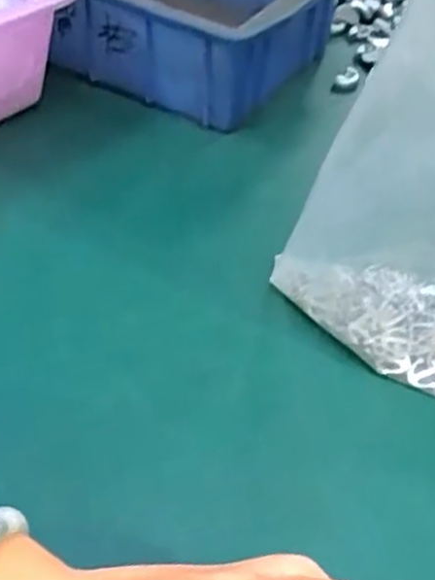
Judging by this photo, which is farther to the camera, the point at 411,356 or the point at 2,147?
the point at 2,147

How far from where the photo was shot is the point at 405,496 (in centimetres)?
31.9

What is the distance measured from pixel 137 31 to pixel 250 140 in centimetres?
10.0

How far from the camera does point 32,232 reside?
0.435 m

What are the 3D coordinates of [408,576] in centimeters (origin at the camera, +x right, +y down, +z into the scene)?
(7.6, 11.4, 28.8)

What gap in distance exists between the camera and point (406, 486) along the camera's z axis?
0.324 meters

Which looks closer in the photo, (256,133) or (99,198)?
(99,198)

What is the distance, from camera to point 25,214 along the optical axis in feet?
1.471

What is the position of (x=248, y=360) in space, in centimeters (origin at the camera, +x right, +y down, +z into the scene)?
(1.5, 3.5, 37.5)

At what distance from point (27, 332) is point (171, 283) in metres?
0.081

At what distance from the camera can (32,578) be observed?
213 mm

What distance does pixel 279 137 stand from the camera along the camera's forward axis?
522 mm

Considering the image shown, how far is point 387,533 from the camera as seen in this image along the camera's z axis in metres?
0.304

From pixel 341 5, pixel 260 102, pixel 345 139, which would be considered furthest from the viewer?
pixel 341 5

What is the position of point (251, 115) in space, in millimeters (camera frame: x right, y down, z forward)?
(24, -118, 538)

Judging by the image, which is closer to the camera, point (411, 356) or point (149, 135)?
point (411, 356)

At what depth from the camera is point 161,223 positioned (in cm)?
45.0

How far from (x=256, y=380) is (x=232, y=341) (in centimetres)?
2.8

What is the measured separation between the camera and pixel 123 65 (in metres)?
0.546

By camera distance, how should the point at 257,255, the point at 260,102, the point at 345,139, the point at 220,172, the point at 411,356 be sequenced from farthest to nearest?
the point at 260,102 > the point at 220,172 > the point at 257,255 > the point at 411,356 > the point at 345,139

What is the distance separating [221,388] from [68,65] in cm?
30.8

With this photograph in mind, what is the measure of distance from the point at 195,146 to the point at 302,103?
0.096 metres

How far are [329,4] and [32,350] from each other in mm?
373
